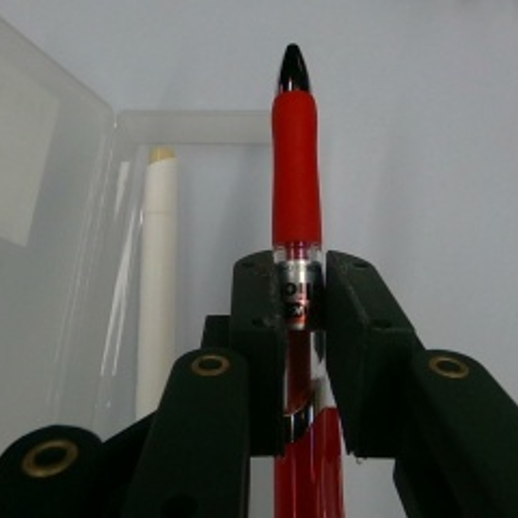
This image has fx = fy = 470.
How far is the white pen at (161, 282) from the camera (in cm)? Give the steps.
Physical span ~ 1.2 cm
Endpoints: (142, 282), (176, 283)
Span in pixels = sqrt((176 - 142)**2 + (283 - 282)**2) = 34 px
Distance = focal length * physical span / span in pixels = 470 * 1.2 / 34 = 16.6 cm
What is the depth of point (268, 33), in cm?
21.3
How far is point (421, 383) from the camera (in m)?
0.066
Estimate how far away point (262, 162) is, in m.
0.191
